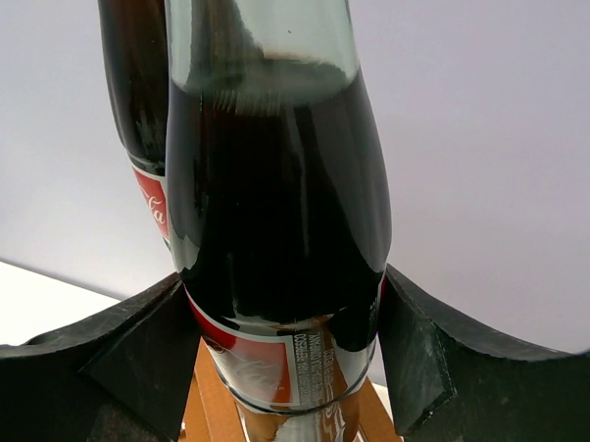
Estimate the camera's range to the point at (158,399). [m] Return JSON.
=> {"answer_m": 0.099}
Checking: how far is the point at (471,412) from my camera right now? [m] Return JSON.
=> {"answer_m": 0.061}
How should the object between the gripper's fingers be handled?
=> Keep a firm, gentle grip and hold it upright, since it looks like glass and could break or spill.
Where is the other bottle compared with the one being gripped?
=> The other bottle is behind the gripped one, partly showing on its left side.
What distance is the point at (319,154) from the camera at? [m] Return JSON.
=> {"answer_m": 0.084}
Please report the distance between the lens and the held bottle near (275,205). [m] Return JSON.
=> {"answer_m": 0.086}
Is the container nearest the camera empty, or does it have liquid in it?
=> It has dark liquid in it
